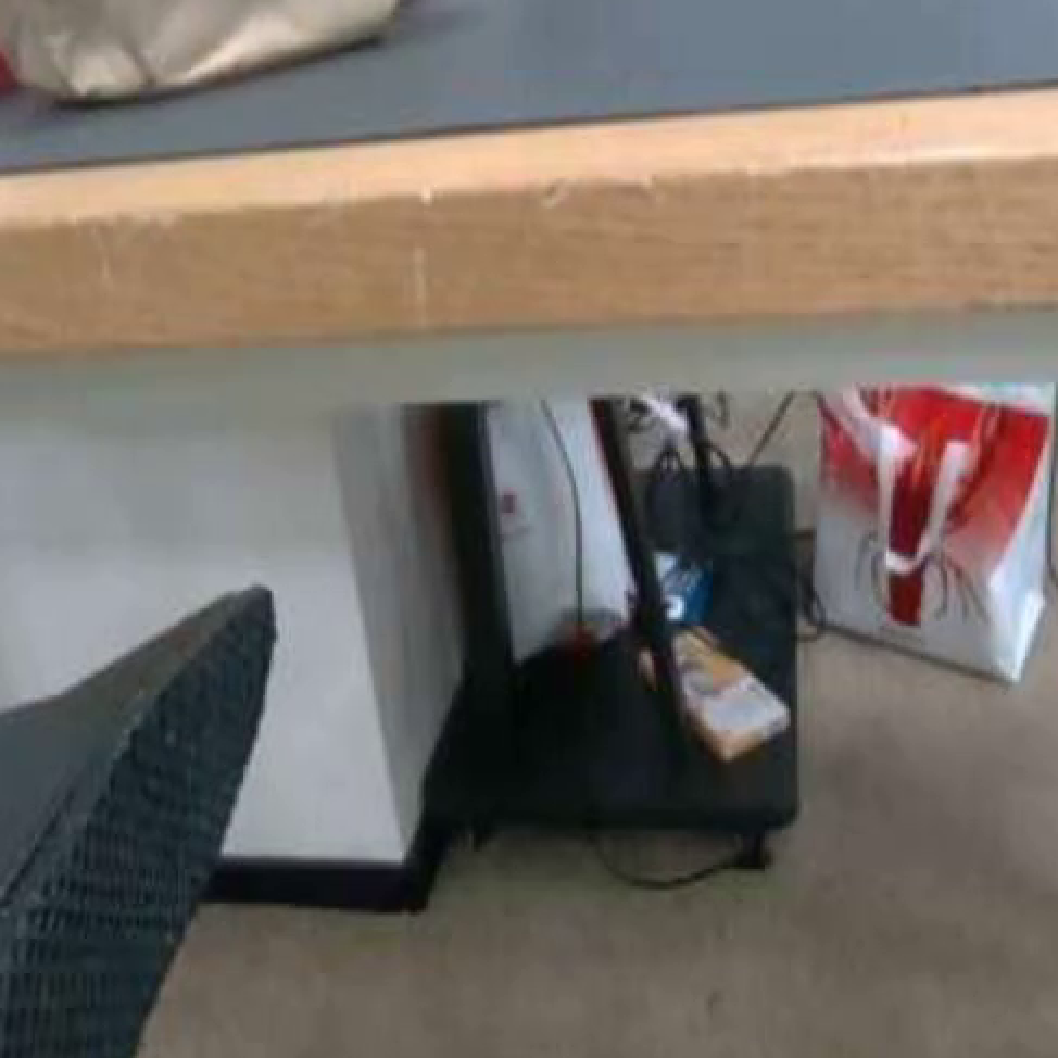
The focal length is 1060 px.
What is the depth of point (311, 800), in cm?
111.3
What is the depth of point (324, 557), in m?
1.002
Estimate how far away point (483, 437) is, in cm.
108.7
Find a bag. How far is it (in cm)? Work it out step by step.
Location: (930, 565)
Edges: (818, 527), (1046, 533)
Size in the image = sqrt((1046 - 818)^2 + (533 - 527)^2) = 228 px
Real size: about 28.5 cm
Depth = focal length * real size / size in the image = 1060 * 28.5 / 228 = 132.5 cm
